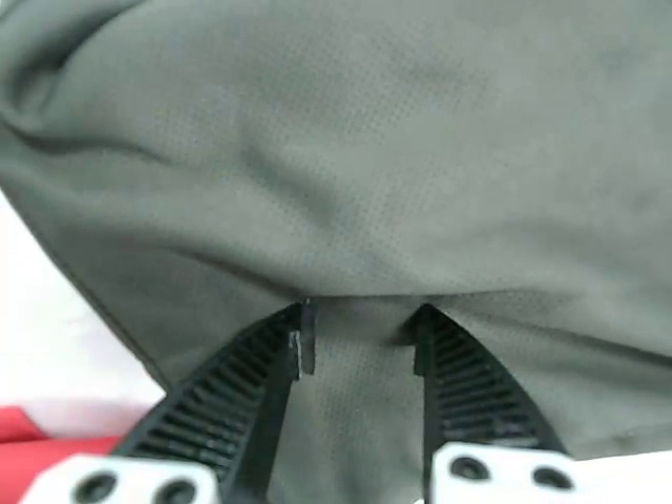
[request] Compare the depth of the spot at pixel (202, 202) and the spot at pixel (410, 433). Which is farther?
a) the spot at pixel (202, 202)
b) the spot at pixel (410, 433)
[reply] b
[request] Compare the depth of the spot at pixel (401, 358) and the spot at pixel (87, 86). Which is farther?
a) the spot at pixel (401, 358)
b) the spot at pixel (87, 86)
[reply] a
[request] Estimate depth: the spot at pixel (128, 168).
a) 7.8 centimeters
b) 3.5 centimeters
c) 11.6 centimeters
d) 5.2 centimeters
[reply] c
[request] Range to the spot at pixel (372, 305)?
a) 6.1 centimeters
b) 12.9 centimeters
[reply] b
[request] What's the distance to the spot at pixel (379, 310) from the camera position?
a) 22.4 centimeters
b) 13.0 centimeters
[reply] b
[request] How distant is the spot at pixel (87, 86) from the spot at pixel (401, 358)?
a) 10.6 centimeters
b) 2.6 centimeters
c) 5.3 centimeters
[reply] a
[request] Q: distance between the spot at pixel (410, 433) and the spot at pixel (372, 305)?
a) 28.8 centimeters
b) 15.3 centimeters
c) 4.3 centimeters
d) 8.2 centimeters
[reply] c
